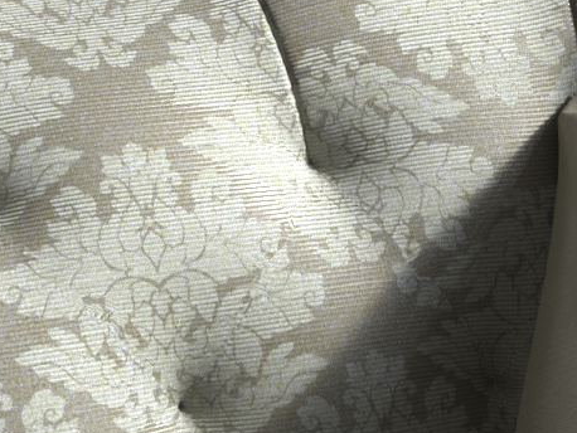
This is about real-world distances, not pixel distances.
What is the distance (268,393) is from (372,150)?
171 millimetres

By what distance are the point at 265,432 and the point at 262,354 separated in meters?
0.05

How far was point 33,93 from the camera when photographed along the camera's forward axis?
682 millimetres

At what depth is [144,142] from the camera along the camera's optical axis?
0.69 m

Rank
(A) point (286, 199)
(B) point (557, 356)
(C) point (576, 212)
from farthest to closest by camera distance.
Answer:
(A) point (286, 199)
(C) point (576, 212)
(B) point (557, 356)

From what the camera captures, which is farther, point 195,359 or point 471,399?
point 471,399

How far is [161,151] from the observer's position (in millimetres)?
689

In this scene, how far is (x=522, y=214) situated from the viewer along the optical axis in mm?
737

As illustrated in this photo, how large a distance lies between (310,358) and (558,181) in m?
0.19

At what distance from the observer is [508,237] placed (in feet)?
2.41

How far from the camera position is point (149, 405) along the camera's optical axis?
673mm

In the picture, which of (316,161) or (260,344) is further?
(316,161)

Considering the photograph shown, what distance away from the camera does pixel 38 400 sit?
633mm

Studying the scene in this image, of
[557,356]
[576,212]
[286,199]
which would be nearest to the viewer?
[557,356]

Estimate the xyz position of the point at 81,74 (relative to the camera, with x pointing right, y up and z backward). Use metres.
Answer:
(-0.13, 0.09, -0.69)

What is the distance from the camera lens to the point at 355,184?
729 mm

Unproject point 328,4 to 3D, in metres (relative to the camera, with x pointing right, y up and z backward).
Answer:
(0.03, 0.14, -0.74)

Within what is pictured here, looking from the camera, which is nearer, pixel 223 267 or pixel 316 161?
pixel 223 267

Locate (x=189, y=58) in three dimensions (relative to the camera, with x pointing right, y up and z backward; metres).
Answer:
(-0.06, 0.10, -0.72)

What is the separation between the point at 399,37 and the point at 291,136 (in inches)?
3.7

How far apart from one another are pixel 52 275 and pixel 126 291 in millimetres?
46

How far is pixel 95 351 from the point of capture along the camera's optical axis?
2.14 feet
